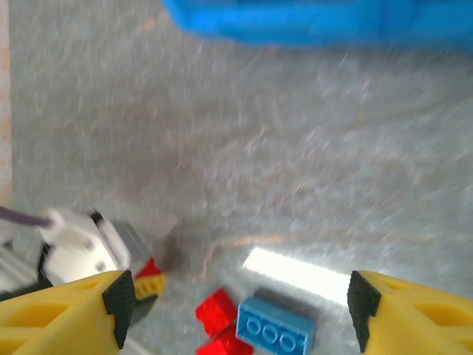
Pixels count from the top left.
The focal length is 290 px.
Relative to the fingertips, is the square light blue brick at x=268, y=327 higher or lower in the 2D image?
The square light blue brick at x=268, y=327 is lower in the 2D image.
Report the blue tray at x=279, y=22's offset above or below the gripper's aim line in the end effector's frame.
The up/down move of the end effector in its own frame that lines it up with the blue tray at x=279, y=22 is 8.0 cm up.
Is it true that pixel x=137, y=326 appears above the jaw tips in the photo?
No.
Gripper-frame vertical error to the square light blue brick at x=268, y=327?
In the gripper frame, the vertical correction needed to align with the square light blue brick at x=268, y=327 is 14.9 cm down.
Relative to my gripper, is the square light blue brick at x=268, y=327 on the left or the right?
Compared with the jaws, the square light blue brick at x=268, y=327 is off to the right.
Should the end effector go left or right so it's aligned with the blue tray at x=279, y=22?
With the gripper as reference, the blue tray at x=279, y=22 sits to the right.
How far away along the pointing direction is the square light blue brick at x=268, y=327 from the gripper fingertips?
Along the gripper's pointing direction, the square light blue brick at x=268, y=327 lies ahead of the fingertips by 9.3 cm.
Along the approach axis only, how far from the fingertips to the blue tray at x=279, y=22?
For the fingertips to be even with the blue tray at x=279, y=22, the arm must advance 13.8 cm.
